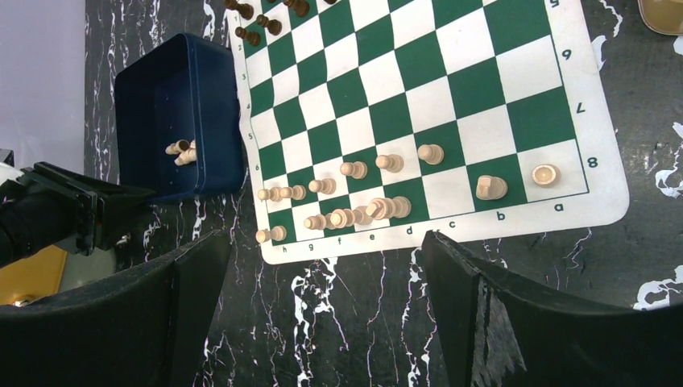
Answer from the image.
> What's the left-right separation from the fingertips to the blue tray at pixel (176, 102)?
left by 22.1 centimeters
> Along the gripper's pointing direction, would the blue tray at pixel (176, 102) lie beyond a 42 centimeters advance? Reply YES or NO.
NO
